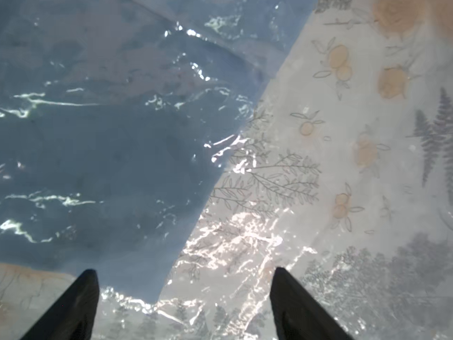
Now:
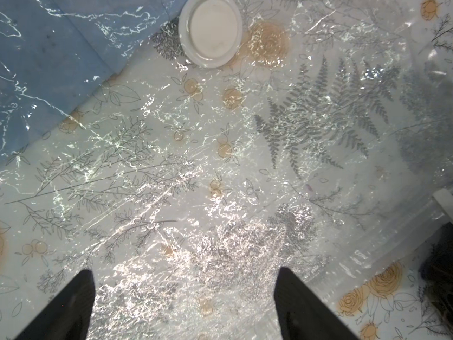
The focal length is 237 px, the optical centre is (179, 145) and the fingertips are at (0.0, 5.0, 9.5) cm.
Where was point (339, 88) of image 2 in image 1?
out of view
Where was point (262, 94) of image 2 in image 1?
[435, 80]
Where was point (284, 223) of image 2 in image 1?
[415, 257]
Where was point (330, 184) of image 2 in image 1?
out of view
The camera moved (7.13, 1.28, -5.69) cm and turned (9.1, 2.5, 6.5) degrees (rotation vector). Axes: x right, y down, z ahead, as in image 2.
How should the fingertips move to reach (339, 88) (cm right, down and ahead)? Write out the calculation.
Match in image 1: out of view, so can't triangulate
Depth by eye ≈ 22.3 cm
Right of the camera ≈ 15.1 cm
Down from the camera ≈ -5.0 cm
From the fingertips = (right, down, depth) - fingertips = (15.1, -5.0, 22.3) - (0.0, 5.0, 9.5) = (15.1, -10.0, 12.8) cm
Between the fingers? no
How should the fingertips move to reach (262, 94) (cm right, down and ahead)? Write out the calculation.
Match in image 1: (435, 80)
Lens distortion: small
With the camera's turn undone = (435, 80) rotated by (-9.1, -2.5, -6.5) degrees = (399, 95)
Shift in x = 399 - 262 = 137 px
Pixels from centre = 399 - 179 = 220 px
Depth = (focal length × move right - pixels from centre × move ahead) / shift = (237 × 7.13 - 220 × (-5.69)) / 137 = (1689.81 - (-1251.8)) / 137 = 2941.61 / 137 = 21.5 cm
Right of the camera ≈ 7.5 cm
Down from the camera ≈ -4.3 cm
From the fingertips = (right, down, depth) - fingertips = (7.5, -4.3, 21.5) - (0.0, 5.0, 9.5) = (7.5, -9.3, 12.0) cm
Between the fingers? no
